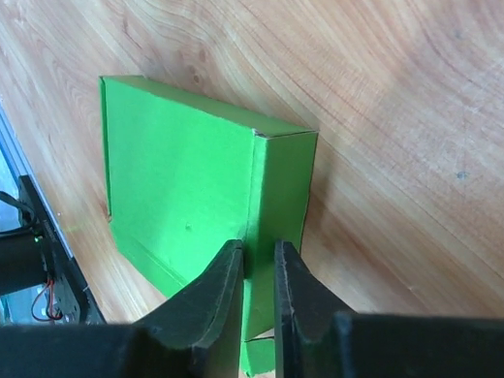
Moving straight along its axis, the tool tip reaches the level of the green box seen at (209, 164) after 2.7 cm.
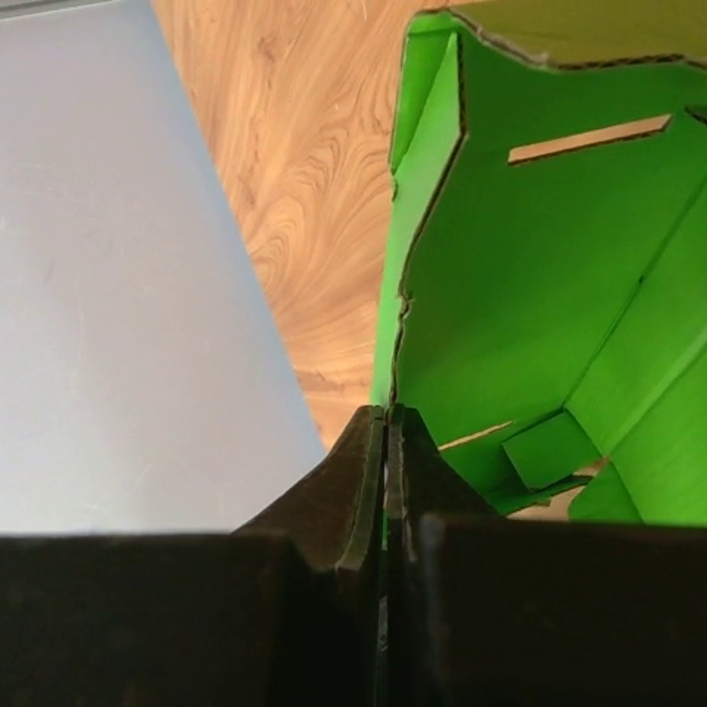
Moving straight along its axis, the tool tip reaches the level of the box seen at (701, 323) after 2.3 cm.
